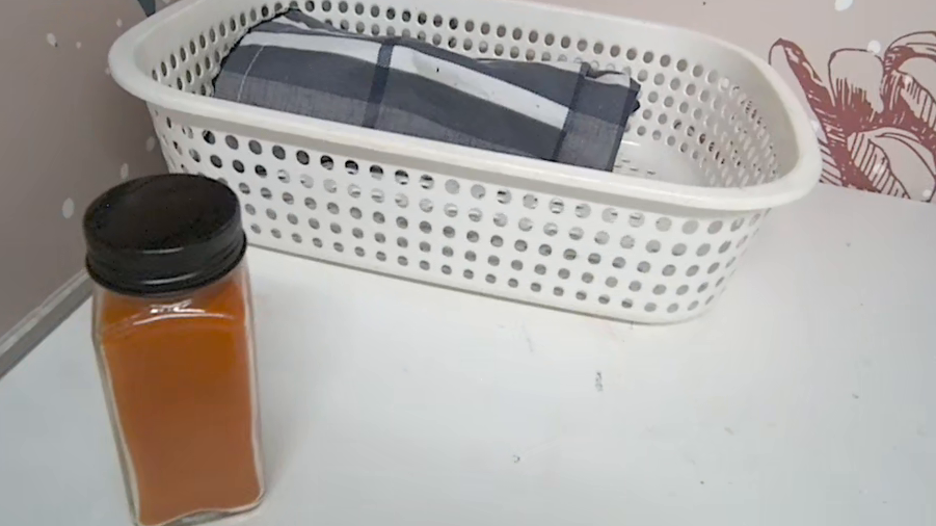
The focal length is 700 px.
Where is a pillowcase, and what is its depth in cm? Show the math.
Pixel: (423, 97)
Endpoints: (232, 49), (629, 125)
Size in the image = √((629 − 232)² + (125 − 49)²) = 404 px
Physical size ≈ 23.9 cm
Depth = focal length × physical size / size in the image = 700 × 23.9 / 404 = 41.4 cm
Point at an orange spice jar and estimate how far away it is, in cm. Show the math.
Pixel: (179, 362)
Endpoints: (159, 174), (189, 522)
Size in the image = √((189 − 159)² + (522 − 174)²) = 349 px
Physical size ≈ 11.0 cm
Depth = focal length × physical size / size in the image = 700 × 11.0 / 349 = 22.1 cm
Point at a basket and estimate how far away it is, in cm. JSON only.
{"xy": [470, 242], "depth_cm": 33.2}
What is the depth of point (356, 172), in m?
0.322
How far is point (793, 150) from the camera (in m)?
0.337
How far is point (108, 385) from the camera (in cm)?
20.0
